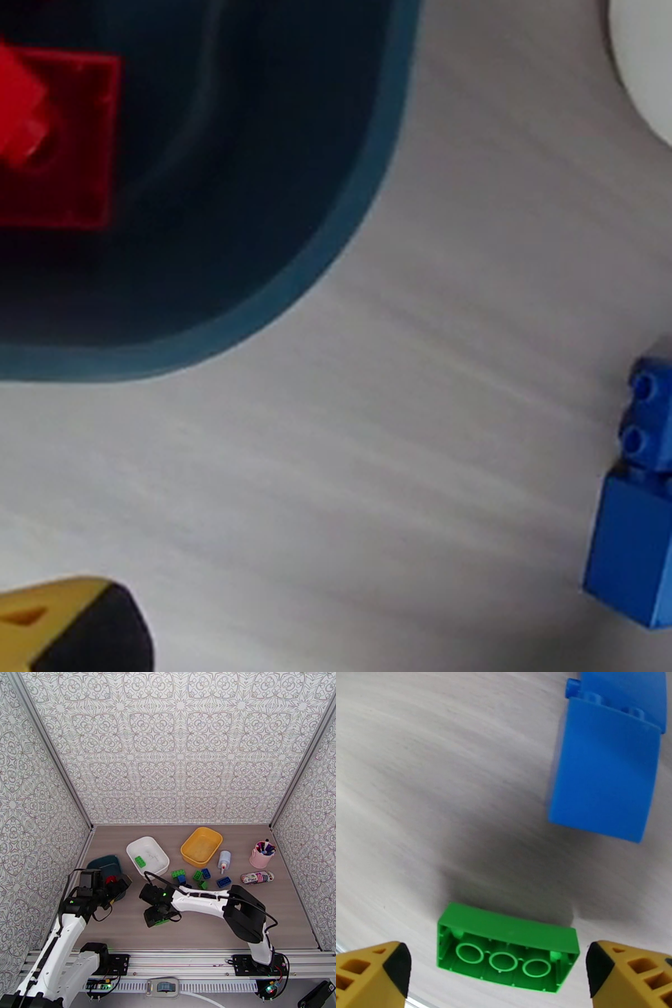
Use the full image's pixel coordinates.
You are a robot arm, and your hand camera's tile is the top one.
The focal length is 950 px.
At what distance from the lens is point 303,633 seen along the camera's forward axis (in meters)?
0.236

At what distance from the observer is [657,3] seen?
0.212 meters

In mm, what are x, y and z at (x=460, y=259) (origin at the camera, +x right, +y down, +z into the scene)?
(31, -20, 237)

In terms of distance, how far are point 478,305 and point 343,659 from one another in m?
0.102

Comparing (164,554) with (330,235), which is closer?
(330,235)

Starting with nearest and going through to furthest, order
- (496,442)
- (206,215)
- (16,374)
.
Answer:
(16,374) → (206,215) → (496,442)

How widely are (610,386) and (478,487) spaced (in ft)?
0.166

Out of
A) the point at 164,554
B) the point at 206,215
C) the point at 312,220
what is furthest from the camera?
the point at 164,554

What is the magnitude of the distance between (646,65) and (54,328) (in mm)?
163

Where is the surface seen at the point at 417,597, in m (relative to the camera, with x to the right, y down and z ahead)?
(0.020, 0.071, 0.250)

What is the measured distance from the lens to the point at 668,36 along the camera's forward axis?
209mm

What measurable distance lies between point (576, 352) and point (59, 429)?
0.142 m

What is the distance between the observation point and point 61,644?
0.283ft

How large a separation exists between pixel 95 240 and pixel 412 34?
0.260 ft

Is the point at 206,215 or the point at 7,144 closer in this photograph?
the point at 7,144

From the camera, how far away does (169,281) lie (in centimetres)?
16.3

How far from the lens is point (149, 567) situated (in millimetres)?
215

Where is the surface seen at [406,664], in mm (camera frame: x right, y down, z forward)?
(16, 92, 252)

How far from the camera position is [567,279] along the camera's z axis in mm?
252

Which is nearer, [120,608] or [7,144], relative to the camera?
[120,608]

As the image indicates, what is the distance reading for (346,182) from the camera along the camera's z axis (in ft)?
0.493

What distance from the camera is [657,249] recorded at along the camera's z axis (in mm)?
265

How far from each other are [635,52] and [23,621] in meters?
0.204
